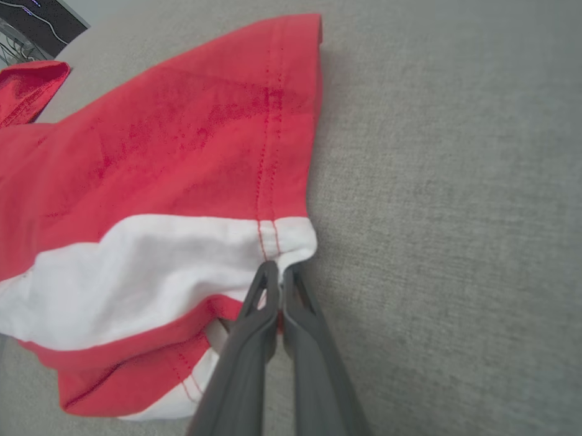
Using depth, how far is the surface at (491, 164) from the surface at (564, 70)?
4.1 cm.

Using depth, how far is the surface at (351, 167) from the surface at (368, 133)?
1.6 cm.

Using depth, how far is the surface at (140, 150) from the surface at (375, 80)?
10.1 cm.

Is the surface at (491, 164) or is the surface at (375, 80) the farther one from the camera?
The surface at (375, 80).

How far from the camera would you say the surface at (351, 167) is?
11.4 cm.

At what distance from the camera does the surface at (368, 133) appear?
11.8 cm.

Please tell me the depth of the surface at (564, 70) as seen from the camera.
9.8 cm.

